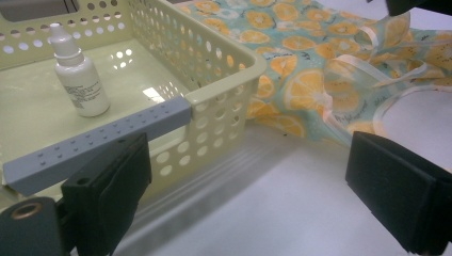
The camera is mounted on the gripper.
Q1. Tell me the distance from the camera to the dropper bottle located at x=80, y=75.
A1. 7.8 inches

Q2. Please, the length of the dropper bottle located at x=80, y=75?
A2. 3.3 inches

